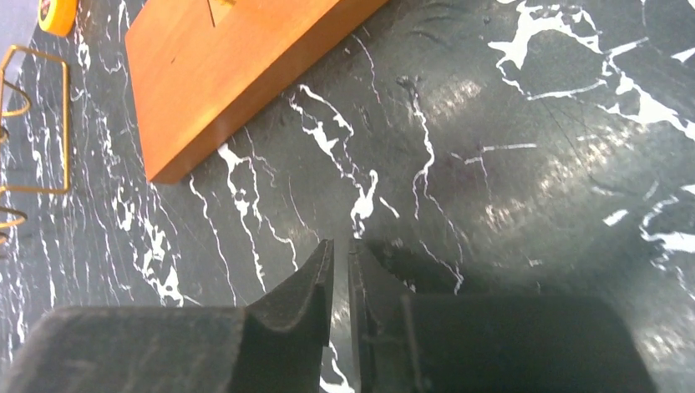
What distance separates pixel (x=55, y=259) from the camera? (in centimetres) 38.5
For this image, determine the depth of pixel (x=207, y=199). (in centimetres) 22.3
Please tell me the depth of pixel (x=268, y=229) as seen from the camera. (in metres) 0.189
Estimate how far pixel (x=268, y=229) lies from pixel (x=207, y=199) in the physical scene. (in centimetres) 5.9
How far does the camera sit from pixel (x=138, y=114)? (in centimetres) 24.1
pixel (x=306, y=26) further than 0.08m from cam Yes.
